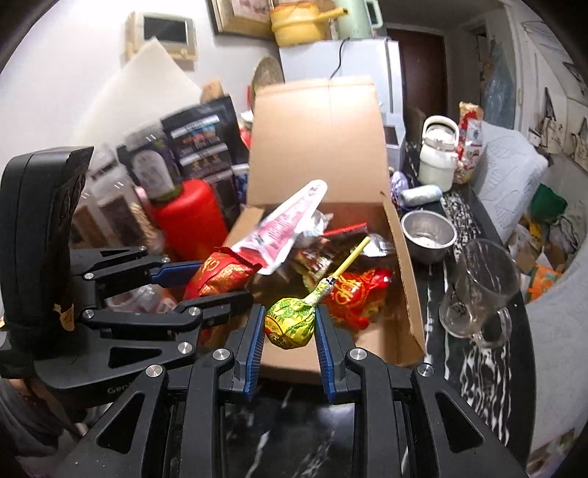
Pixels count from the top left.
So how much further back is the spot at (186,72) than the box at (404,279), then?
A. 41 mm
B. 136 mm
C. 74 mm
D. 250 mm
D

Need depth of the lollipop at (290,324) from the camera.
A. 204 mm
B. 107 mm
B

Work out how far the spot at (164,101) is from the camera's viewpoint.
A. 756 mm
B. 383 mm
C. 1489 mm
B

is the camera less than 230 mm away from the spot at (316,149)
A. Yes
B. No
B

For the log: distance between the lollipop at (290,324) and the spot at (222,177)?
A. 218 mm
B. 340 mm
B

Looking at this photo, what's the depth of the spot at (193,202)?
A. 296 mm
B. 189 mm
A

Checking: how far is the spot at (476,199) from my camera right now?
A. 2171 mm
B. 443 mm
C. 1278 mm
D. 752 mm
B

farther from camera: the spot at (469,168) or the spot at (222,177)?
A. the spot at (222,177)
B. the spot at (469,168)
B

